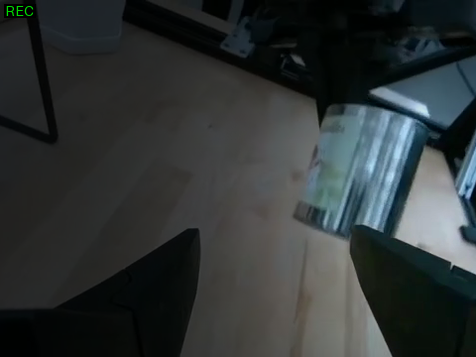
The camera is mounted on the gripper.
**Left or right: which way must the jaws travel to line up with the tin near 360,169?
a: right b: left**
a

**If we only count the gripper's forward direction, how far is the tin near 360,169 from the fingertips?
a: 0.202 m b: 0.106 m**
b

